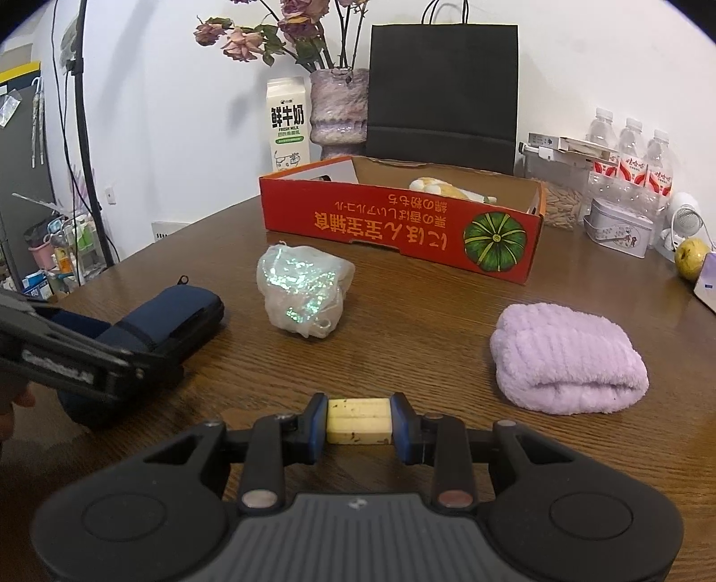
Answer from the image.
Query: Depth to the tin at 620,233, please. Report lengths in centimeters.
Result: About 37.7 cm from the camera.
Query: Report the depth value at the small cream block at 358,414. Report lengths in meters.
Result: About 0.137 m.
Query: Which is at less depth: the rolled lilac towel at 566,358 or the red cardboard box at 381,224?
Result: The rolled lilac towel, it seems.
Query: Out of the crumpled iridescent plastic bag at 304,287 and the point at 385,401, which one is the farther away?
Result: The crumpled iridescent plastic bag at 304,287.
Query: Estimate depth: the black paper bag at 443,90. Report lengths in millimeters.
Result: It's about 416 mm away.
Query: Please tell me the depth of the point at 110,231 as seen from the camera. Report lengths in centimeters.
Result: Close to 130.6 cm.
